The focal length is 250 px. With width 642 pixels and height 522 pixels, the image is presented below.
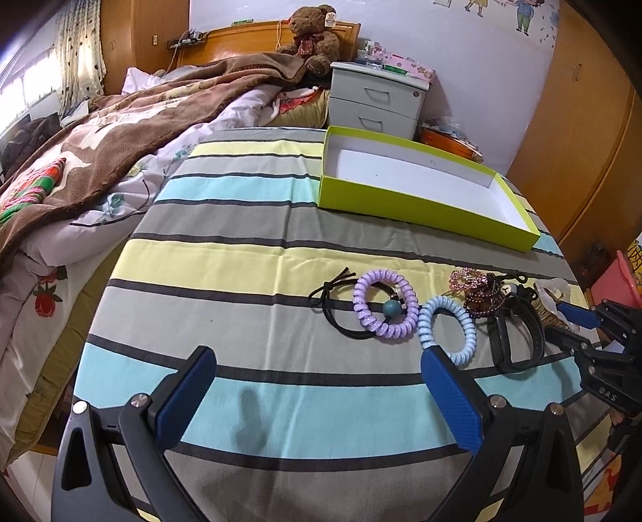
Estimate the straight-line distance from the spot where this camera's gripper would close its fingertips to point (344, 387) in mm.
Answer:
34

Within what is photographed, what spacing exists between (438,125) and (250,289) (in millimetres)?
1384

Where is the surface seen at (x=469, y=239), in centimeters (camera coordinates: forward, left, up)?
(22.9, -16.5, 4.0)

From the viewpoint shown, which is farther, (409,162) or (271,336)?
(409,162)

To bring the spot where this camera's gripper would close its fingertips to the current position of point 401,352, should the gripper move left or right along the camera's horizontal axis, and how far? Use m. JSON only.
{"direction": "right", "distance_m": 0.055}

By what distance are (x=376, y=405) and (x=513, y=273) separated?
0.211 meters

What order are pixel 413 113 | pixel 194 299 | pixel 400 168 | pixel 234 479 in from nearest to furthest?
pixel 234 479 < pixel 194 299 < pixel 400 168 < pixel 413 113

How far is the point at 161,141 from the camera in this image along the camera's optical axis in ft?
1.348

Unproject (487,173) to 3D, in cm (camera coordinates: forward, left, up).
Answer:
(30.1, -27.2, 16.4)

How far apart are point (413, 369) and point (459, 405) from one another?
0.247 feet

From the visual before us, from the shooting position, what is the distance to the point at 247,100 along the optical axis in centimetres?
57.4

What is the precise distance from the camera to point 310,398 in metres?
0.128

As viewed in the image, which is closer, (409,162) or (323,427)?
(323,427)

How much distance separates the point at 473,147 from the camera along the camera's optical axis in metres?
0.987

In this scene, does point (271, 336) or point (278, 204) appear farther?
point (278, 204)

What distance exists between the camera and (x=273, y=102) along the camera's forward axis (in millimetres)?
723

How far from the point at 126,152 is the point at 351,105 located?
86.0cm

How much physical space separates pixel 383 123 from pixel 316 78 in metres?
0.377

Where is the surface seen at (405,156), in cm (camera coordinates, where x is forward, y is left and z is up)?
(30.8, -12.6, 17.1)

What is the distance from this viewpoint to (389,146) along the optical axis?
0.300 m

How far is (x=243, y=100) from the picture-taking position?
0.567 metres

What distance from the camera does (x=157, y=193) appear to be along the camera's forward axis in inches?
15.02

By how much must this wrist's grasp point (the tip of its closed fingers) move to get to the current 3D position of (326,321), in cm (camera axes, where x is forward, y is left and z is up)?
(2.9, -0.6, 0.6)

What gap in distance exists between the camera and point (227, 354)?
0.453 feet

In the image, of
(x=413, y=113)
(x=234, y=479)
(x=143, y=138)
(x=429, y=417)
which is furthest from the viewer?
(x=413, y=113)

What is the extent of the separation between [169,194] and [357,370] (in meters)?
0.252

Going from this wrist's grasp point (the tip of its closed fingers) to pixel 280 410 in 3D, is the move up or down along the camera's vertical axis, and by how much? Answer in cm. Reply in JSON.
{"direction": "down", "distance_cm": 4.0}
